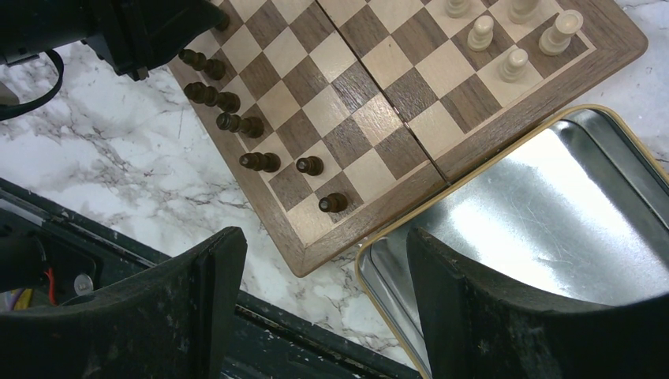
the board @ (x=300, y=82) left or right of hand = left
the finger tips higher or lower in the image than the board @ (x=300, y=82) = lower
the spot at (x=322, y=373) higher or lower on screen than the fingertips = lower
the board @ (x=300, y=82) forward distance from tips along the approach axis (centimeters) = 16.3
